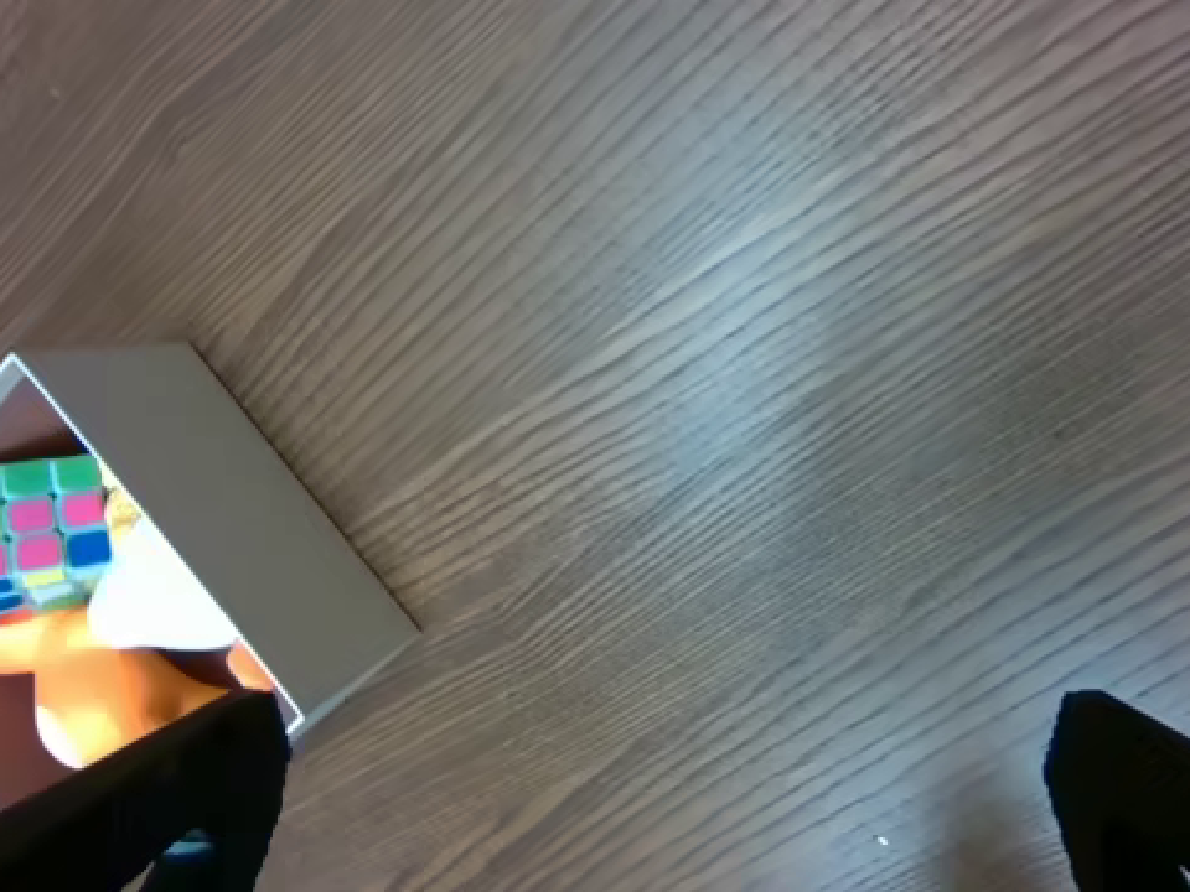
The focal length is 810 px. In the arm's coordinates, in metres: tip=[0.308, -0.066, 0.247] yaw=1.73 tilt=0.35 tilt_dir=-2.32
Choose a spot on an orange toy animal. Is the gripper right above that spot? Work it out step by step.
Orange toy animal: pixel (112, 695)
Spot straight below the gripper: (790, 433)
Gap right in the picture ≈ -0.305 m
Gap up in the picture ≈ -0.127 m
Picture right, in the arm's axes = (cos(yaw), sin(yaw)) = (cos(1.73), sin(1.73)) = (-0.159, 0.987)
Picture up, in the arm's axes = (-sin(yaw), cos(yaw)) = (-0.987, -0.159)
Move = gap right × picture right + gap up × picture up = -0.305 × (-0.159, 0.987) + (-0.127) × (-0.987, -0.159) = (0.174, -0.281) m
Goal = tip + move = (0.308, -0.066) + (0.174, -0.281) = (0.482, -0.347) m
Length of the move = √(0.174² + (-0.281)²) = 0.331 m
Lined up (within 0.02 m)? 0.331 ≥ 0.02, so no
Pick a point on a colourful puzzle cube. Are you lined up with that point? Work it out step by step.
Colourful puzzle cube: pixel (30, 541)
Spot straight below the gripper: (790, 433)
Gap right in the picture ≈ -0.338 m
Gap up in the picture ≈ -0.054 m
Picture right, in the arm's axes = (cos(yaw), sin(yaw)) = (cos(1.73), sin(1.73)) = (-0.159, 0.987)
Picture up, in the arm's axes = (-sin(yaw), cos(yaw)) = (-0.987, -0.159)
Move = gap right × picture right + gap up × picture up = -0.338 × (-0.159, 0.987) + (-0.054) × (-0.987, -0.159) = (0.107, -0.325) m
Goal = tip + move = (0.308, -0.066) + (0.107, -0.325) = (0.415, -0.391) m
Length of the move = √(0.107² + (-0.325)²) = 0.342 m
Lined up (within 0.02 m)? 0.342 ≥ 0.02, so no
